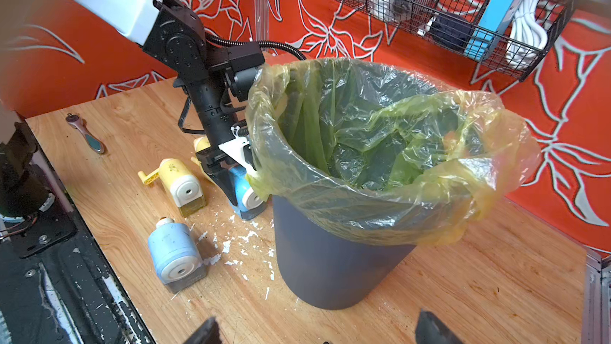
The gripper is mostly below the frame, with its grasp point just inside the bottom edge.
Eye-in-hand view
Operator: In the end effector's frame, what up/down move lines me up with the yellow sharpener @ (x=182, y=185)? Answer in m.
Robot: Shift 0.097m down.
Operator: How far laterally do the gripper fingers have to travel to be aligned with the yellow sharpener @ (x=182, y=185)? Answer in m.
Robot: 0.230m to the left or so.
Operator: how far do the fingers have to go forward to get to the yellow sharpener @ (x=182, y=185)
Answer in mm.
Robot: Something like 305mm.
